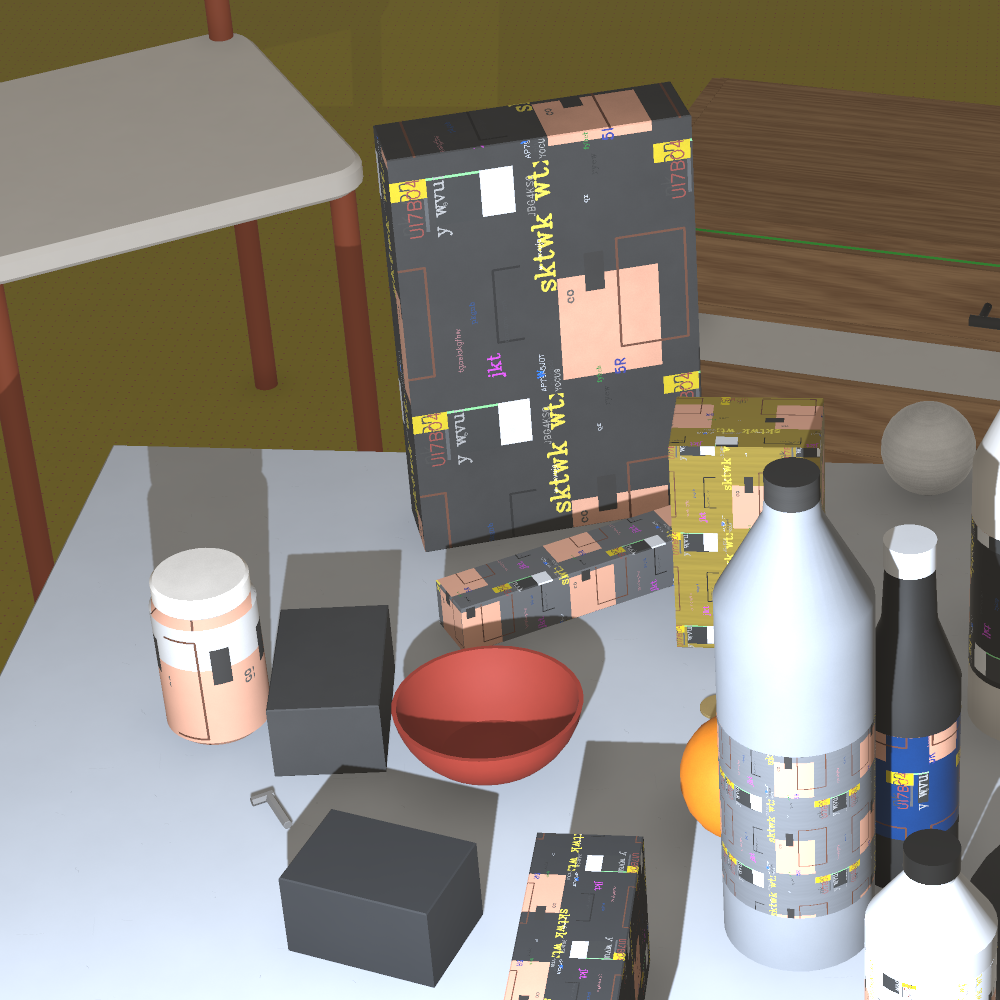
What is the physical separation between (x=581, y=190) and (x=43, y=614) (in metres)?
0.477

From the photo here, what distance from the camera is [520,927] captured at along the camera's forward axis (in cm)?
158.8

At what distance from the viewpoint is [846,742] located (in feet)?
5.252

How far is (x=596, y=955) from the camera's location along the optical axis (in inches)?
61.63

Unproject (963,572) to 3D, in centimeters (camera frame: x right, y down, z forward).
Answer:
(31.6, 4.9, 200.4)

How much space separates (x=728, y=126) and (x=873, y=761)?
1.453 m

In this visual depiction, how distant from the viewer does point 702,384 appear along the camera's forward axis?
111.16 inches

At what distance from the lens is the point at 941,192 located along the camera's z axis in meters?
2.837

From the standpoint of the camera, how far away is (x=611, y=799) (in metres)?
1.824

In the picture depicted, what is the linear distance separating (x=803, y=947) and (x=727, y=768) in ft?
0.398

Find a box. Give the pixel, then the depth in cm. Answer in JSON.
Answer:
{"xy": [558, 581], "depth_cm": 196.8}

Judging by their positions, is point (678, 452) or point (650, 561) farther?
point (650, 561)

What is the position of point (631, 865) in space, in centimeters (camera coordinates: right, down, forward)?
(7.3, 20.2, 162.5)

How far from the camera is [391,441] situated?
3.453 meters

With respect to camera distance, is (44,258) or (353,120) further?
(353,120)

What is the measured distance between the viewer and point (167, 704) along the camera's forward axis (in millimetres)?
1895

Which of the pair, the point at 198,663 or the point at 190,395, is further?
the point at 190,395

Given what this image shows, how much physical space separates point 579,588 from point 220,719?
265mm

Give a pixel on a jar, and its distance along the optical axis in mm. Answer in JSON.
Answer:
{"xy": [209, 646], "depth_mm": 1850}
